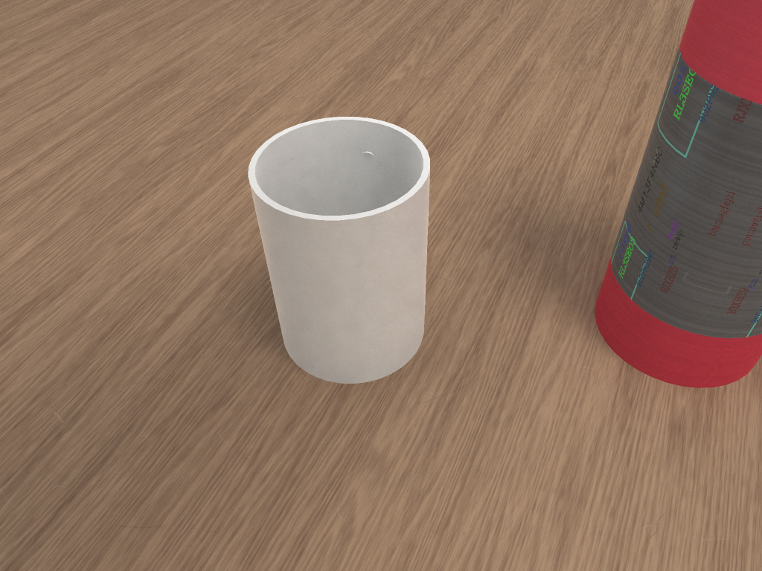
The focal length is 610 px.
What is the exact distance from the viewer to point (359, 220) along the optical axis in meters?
0.247

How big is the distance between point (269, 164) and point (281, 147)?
0.011 m

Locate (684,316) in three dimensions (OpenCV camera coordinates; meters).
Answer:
(0.143, 0.014, 0.287)

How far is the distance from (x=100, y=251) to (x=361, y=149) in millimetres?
204

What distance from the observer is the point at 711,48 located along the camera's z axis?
8.77 inches

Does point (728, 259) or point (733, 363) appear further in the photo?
point (733, 363)

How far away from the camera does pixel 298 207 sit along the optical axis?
0.326 m

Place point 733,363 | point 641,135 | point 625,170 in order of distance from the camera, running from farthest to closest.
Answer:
point 641,135 → point 625,170 → point 733,363

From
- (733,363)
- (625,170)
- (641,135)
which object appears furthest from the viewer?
(641,135)

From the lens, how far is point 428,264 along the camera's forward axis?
0.388 m

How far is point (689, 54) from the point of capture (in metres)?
0.236

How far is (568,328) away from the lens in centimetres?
34.8

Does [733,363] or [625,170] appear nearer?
[733,363]

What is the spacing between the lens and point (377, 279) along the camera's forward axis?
0.899ft

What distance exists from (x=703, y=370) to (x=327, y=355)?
189 mm

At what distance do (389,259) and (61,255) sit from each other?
0.253m

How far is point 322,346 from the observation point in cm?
30.5

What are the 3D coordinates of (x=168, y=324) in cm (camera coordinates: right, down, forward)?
(-12.4, 2.3, 35.7)

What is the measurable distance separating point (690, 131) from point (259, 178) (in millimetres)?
183

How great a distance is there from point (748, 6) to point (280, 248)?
195 millimetres

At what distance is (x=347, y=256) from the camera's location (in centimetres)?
26.0

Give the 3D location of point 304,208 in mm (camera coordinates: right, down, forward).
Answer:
(-41, -41, 329)

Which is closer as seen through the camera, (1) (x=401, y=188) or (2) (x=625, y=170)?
(1) (x=401, y=188)
